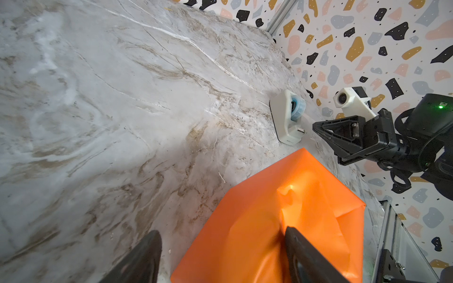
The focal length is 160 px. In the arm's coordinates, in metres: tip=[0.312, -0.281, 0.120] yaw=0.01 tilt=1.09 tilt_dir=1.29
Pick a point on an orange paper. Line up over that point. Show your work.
Orange paper: at (293, 195)
Where the gripper would land: (176, 243)
Error right in the picture ≈ 0.045 m
Error up in the picture ≈ 0.026 m
Picture right, in the arm's axes = (cos(yaw), sin(yaw)) = (cos(0.01), sin(0.01)) = (1.000, 0.010)
Picture up, in the arm's axes = (-sin(yaw), cos(yaw)) = (-0.010, 1.000)
Move = error right · picture right + error up · picture up = 0.045 · (1.000, 0.010) + 0.026 · (-0.010, 1.000) = (0.045, 0.026) m
Target = tip + move = (0.312, -0.281) + (0.045, 0.026) = (0.357, -0.255) m
Length of the move = √(0.045² + 0.026²) = 0.052 m
Lined up before moving (within 0.02 m)? 0.052 ≥ 0.02, so no
